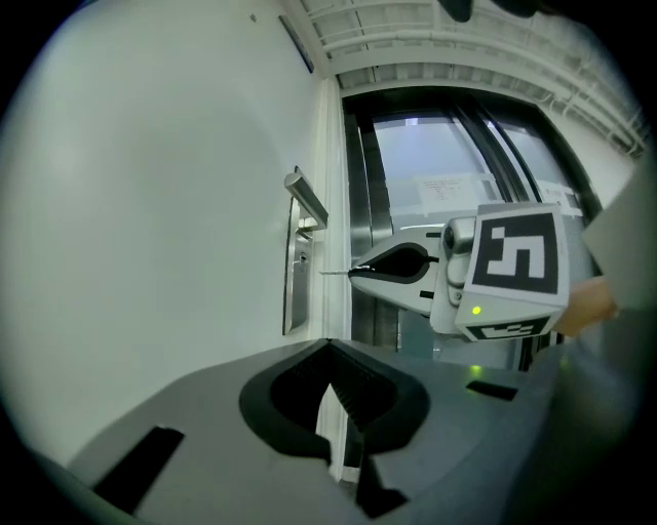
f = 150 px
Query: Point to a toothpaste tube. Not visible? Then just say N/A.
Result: N/A
Query: Where in the image do you see the lock plate, and how far from the camera (in metres)? Not visible? Then just say N/A.
Result: (x=298, y=276), 0.269 meters
